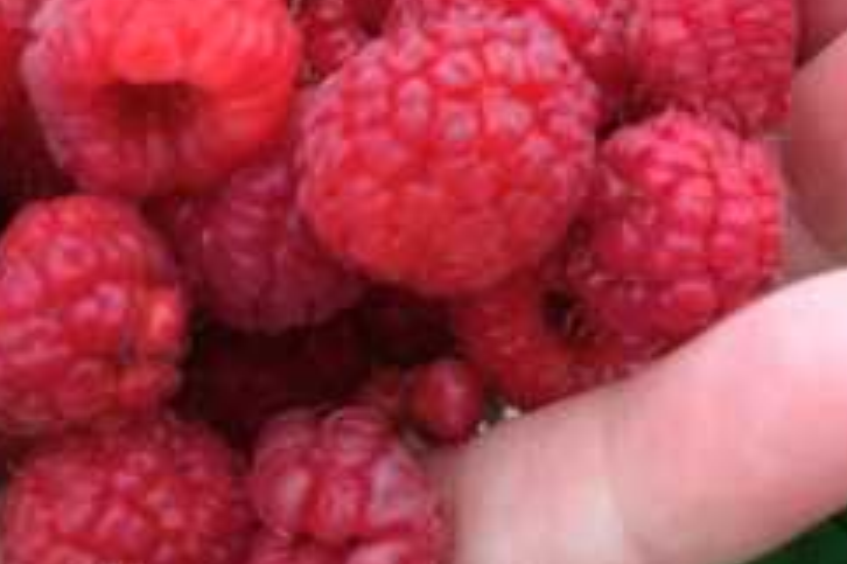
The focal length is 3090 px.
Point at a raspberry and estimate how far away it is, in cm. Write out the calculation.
Position in the image: (449, 152)
Edge pixels: (306, 215), (593, 89)
Span in the image = √((593 - 306)² + (215 - 89)²) = 313 px
Real span ≈ 2.0 cm
Distance = focal length · real span / span in the image = 3090 · 2.0 / 313 = 19.7 cm
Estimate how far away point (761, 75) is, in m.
0.216
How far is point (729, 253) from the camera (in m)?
0.202
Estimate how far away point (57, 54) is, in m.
0.201
